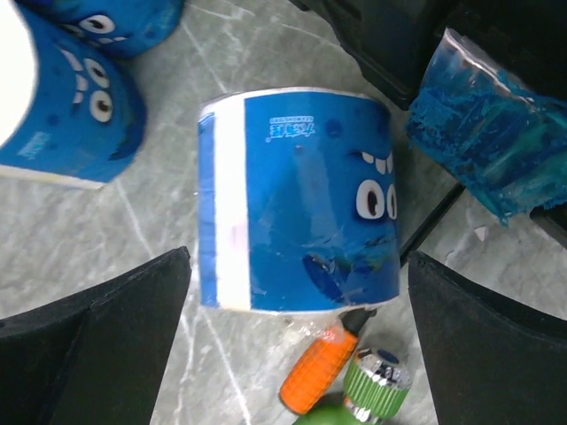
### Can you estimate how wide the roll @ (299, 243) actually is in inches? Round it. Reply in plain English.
Around 4 in across.

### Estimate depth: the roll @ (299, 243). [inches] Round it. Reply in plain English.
7 in from the camera.

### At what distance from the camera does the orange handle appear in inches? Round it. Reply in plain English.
10 in from the camera.

